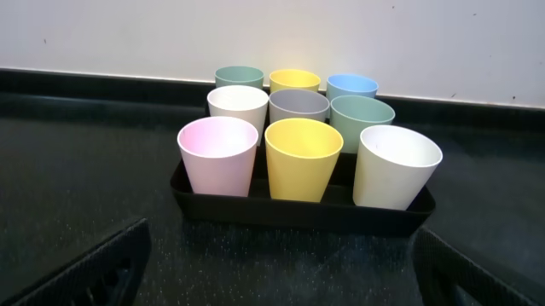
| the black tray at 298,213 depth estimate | 11 in |
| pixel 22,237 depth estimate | 10 in |
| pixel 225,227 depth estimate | 11 in |
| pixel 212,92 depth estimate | 14 in |
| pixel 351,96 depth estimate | 15 in |
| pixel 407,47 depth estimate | 19 in |
